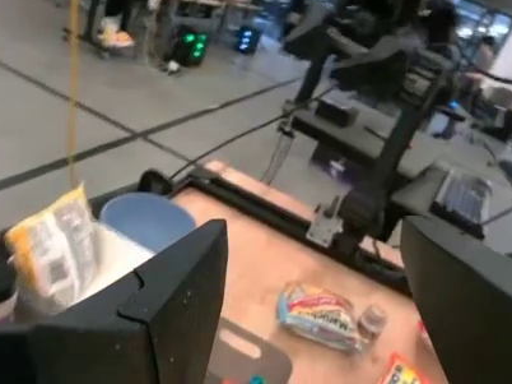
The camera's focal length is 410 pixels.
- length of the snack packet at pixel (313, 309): 12.6 cm.
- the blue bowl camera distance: 68.5 cm.
